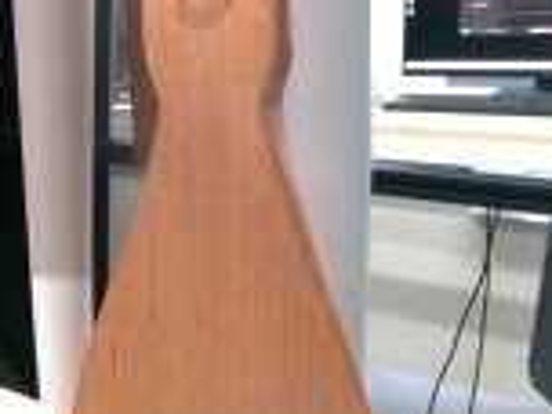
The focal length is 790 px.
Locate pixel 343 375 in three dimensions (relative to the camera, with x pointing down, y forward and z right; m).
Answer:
(0.026, 0.123, 0.010)

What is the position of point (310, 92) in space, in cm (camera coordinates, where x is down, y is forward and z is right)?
(-2.1, 14.6, 0.6)

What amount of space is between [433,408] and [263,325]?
4.908 feet

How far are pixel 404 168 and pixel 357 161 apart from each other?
972 millimetres

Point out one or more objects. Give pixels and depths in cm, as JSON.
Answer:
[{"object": "spatula", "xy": [226, 368], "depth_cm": 13.2}]

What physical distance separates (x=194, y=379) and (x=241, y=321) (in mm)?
16

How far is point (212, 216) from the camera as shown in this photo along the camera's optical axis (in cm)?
12.7

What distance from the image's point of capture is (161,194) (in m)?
0.13

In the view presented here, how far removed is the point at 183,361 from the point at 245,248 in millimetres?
25

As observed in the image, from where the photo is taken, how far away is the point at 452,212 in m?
1.44

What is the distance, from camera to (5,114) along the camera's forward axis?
1.39 meters

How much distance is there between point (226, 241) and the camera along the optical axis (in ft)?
0.42

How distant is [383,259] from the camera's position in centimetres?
152.1

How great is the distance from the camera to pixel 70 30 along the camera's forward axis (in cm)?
14.2

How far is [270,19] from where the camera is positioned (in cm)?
11.7
